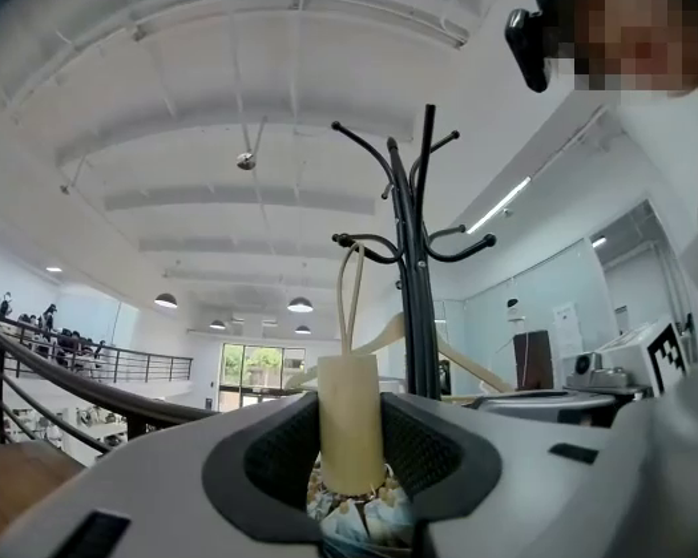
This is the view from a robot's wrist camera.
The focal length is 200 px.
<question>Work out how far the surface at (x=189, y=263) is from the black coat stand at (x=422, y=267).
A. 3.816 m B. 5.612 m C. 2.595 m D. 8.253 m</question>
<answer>B.</answer>
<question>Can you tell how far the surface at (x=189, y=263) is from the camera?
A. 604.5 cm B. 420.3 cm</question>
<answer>B.</answer>
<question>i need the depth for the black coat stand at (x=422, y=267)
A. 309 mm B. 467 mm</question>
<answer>A.</answer>
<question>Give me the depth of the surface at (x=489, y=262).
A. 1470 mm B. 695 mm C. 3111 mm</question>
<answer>C.</answer>
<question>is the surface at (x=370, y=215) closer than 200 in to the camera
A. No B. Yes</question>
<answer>B.</answer>
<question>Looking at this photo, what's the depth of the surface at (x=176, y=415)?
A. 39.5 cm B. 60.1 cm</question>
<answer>A.</answer>
